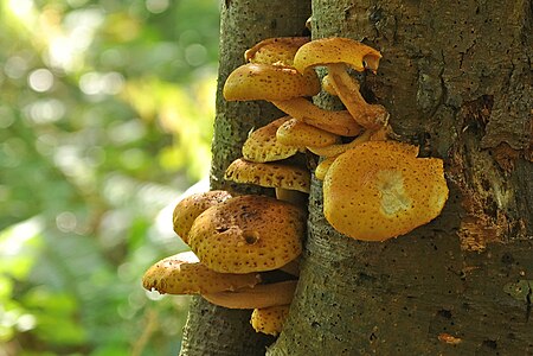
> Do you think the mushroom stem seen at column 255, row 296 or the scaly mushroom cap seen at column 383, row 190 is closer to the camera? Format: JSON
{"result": "scaly mushroom cap"}
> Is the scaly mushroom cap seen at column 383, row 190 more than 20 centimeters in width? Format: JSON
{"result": false}
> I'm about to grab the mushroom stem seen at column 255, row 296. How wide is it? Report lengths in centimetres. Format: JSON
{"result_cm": 1.6}
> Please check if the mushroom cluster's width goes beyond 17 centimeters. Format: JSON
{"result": true}
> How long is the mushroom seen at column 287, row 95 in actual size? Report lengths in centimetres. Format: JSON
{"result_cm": 10.1}
